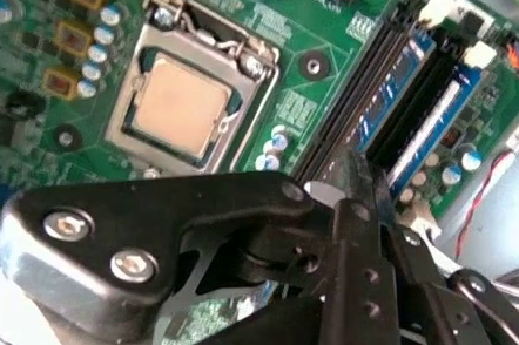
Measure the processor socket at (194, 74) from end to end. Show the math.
Physical size ~ 6.6 cm
Opposite edges: (152, 166), (221, 17)
Apparent size = sqrt((221 - 152)**2 + (166 - 17)**2) = 164 px
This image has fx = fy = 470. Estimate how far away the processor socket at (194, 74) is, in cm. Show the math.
Distance from the camera = focal length * physical size / apparent size = 470 * 6.6 / 164 = 18.9 cm
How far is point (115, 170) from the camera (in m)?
0.194
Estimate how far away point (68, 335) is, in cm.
7.4
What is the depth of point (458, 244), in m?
0.205
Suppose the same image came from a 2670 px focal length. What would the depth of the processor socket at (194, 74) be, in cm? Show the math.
Distance from the camera = focal length * physical size / apparent size = 2670 * 6.6 / 164 = 107.5 cm
